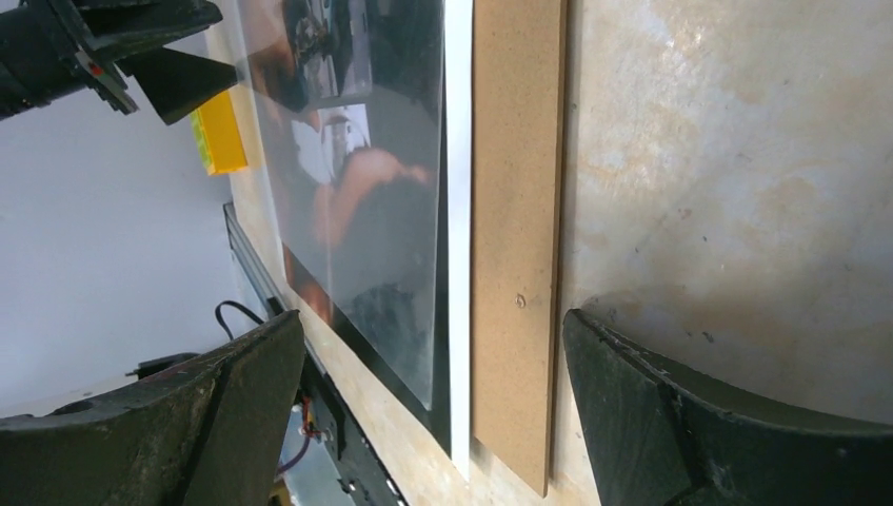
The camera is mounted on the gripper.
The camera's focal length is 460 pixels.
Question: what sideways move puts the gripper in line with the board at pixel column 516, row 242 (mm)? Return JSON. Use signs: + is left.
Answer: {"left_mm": -28}

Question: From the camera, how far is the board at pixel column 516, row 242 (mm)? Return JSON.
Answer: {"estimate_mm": 157}

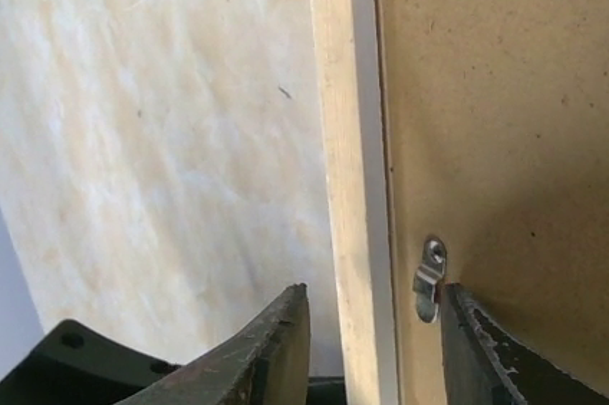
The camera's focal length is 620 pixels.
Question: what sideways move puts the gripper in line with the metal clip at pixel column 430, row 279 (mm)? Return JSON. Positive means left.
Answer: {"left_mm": -13}

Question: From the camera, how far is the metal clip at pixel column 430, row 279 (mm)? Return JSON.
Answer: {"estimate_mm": 156}

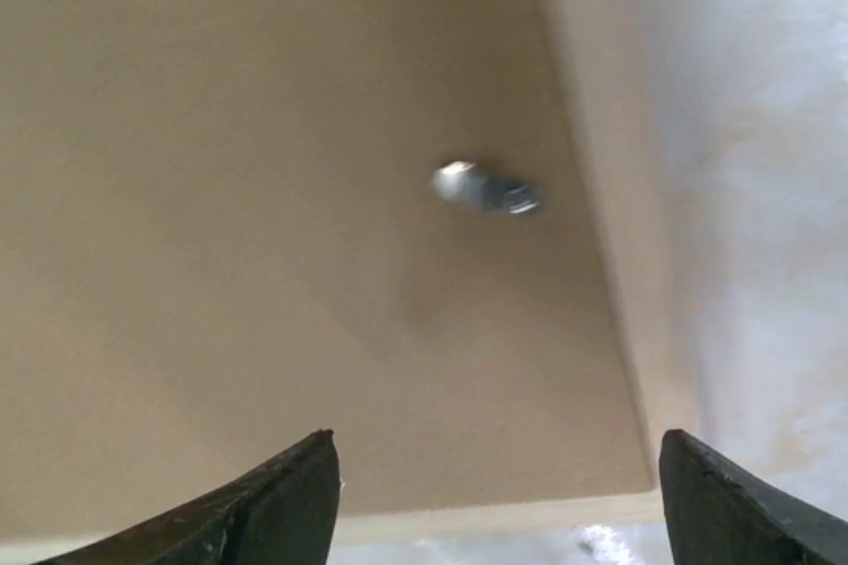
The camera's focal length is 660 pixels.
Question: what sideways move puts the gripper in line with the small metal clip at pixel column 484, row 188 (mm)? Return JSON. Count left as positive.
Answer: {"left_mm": 3}

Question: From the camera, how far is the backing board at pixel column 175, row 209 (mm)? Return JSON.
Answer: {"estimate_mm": 157}

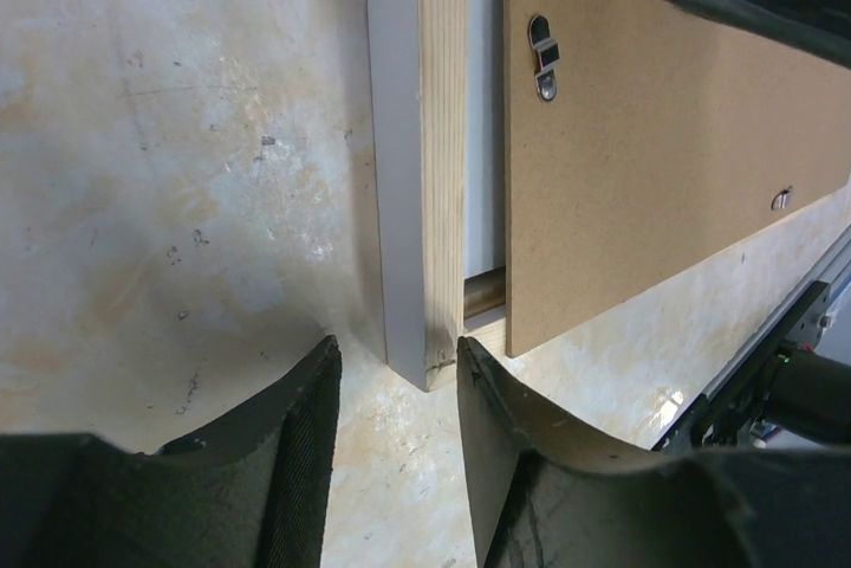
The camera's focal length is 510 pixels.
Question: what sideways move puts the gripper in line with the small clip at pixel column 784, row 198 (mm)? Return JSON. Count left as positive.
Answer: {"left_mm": -203}

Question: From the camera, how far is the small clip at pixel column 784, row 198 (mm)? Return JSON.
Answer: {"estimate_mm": 266}

